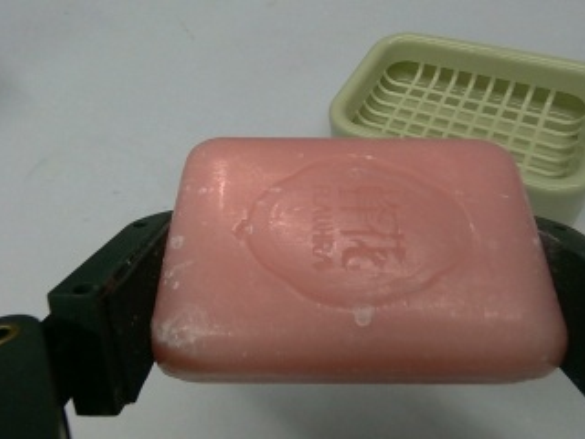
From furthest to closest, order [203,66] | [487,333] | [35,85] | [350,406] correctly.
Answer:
[35,85] → [203,66] → [350,406] → [487,333]

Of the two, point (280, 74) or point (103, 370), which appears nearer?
point (103, 370)

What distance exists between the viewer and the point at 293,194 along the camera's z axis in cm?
8.1

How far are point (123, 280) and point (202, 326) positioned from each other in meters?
0.016

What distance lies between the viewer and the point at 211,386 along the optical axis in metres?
0.167

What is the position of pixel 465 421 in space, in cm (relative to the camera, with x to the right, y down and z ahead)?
(6.3, 7.4, 14.1)

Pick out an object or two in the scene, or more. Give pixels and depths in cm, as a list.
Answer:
- pink soap bar (359,262): 7.2 cm
- soap dish (479,110): 20.3 cm

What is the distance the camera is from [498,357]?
0.213 ft

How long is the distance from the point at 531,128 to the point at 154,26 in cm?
30.4

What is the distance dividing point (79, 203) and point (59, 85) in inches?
5.40

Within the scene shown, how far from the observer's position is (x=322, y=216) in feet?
0.255

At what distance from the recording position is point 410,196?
0.079m

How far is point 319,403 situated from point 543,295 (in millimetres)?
109

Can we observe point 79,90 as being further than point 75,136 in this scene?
Yes

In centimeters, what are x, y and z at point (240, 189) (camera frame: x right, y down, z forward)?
(-1.1, -0.6, 8.3)

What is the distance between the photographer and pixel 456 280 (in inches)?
2.75

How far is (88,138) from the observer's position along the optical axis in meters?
0.274

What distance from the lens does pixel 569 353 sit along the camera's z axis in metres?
0.072
